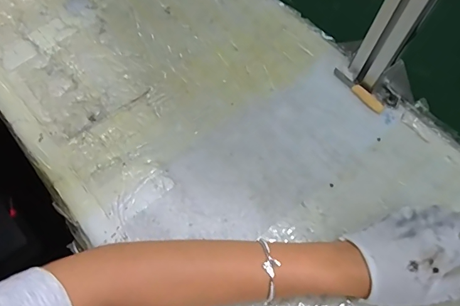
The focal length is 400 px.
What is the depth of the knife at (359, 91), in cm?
51.6
